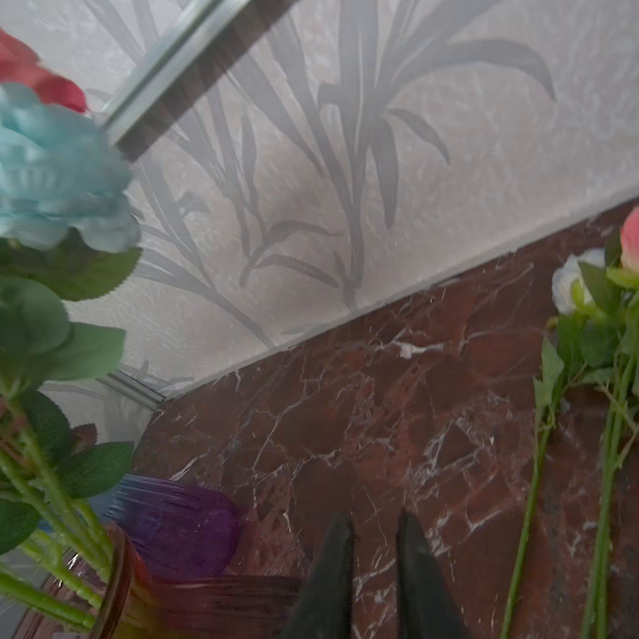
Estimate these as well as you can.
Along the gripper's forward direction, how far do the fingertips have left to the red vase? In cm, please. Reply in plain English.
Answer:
Only counting the approach direction, the red vase is forward of the fingertip plane by 8.8 cm.
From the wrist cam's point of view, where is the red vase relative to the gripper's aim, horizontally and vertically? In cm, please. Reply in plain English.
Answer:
In the wrist camera view, aligning the jaws with the red vase takes a move of 11.1 cm to the left and 21.0 cm down.
